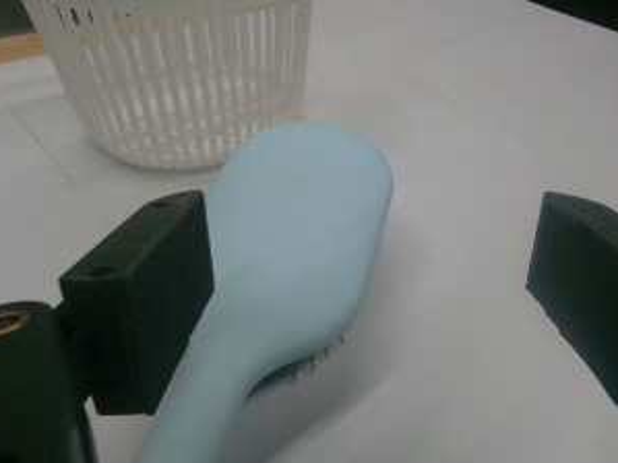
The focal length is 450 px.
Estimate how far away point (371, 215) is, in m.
0.173
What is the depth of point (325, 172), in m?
0.181
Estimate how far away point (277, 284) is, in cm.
14.7
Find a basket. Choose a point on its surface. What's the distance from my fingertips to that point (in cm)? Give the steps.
Where the fingertips would meet: at (369, 229), depth ≈ 10.8 cm
Basket: at (182, 69), depth ≈ 20.1 cm
Ahead = object depth - fingertip depth = 20.1 - 10.8 = 9.3 cm
Right of the fingertips ≈ -8.0 cm
Down from the fingertips ≈ -7.6 cm
Straight-line distance = √(ahead² + right² + down²) = √(9.3² + (-8.0)² + (-7.6)²) = 14.4 cm
